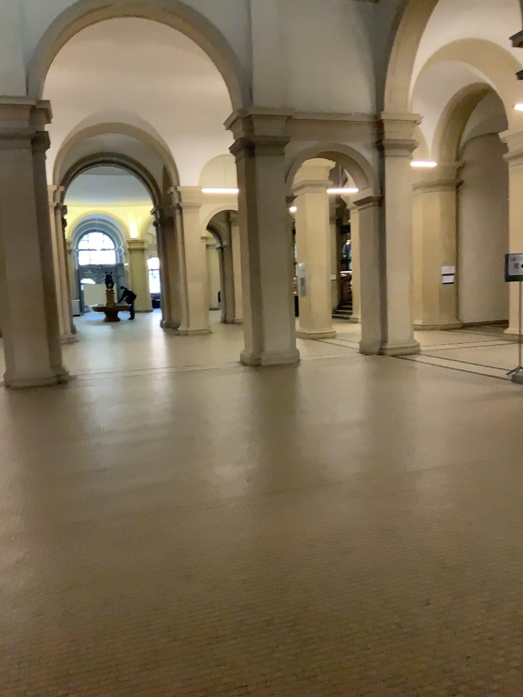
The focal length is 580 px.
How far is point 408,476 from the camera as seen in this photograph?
440 cm

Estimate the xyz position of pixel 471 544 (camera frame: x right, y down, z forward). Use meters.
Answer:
(1.20, 1.16, 3.29)

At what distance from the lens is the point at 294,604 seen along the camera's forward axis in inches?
109

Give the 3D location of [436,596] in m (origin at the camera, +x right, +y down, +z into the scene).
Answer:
(0.84, 1.23, 2.78)

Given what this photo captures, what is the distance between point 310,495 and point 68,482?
6.30ft

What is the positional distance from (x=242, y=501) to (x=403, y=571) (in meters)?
1.37

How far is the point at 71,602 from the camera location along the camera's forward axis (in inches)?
112

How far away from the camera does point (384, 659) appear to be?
236cm

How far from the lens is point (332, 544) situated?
11.0 ft

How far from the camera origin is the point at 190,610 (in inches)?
108

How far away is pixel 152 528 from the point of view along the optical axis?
3662 mm

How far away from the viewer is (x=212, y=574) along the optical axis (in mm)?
3066

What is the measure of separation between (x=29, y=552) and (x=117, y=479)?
1.21 m

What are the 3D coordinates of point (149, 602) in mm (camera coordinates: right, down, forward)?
(-540, 1276, 2826)

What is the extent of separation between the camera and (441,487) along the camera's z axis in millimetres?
4152
